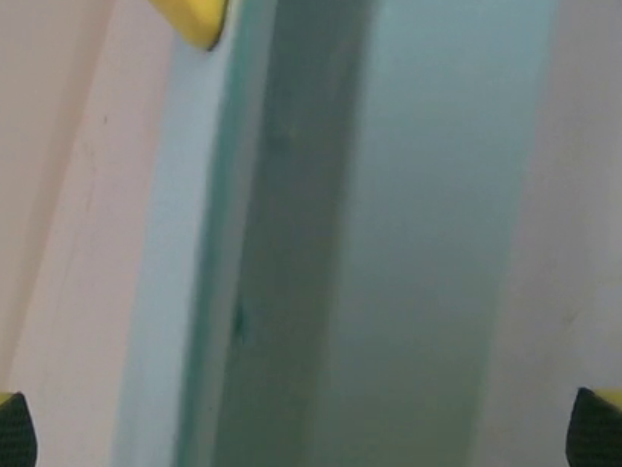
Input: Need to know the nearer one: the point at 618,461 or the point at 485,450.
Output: point at 618,461
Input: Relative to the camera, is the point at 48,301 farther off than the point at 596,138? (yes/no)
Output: Yes.
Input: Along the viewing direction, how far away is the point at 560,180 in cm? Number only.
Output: 19.7
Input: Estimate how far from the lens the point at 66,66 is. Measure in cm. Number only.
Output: 52.9
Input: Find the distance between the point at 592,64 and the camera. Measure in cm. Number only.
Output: 19.8
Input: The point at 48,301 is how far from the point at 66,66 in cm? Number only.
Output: 21.3
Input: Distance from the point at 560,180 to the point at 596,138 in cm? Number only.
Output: 1.7
